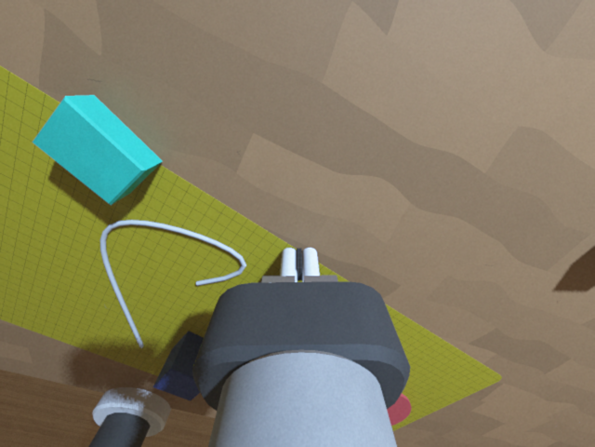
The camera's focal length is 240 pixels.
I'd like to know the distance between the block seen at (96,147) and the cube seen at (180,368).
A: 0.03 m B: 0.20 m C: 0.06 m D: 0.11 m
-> B: 0.20 m
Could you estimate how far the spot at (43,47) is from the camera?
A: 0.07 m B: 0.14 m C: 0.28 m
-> B: 0.14 m
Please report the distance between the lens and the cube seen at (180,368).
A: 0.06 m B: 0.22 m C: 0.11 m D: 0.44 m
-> B: 0.22 m
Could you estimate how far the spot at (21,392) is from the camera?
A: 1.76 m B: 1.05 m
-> A: 1.76 m
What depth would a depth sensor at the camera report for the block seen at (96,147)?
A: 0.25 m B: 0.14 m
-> B: 0.14 m
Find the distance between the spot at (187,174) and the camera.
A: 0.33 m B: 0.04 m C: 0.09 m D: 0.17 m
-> D: 0.17 m
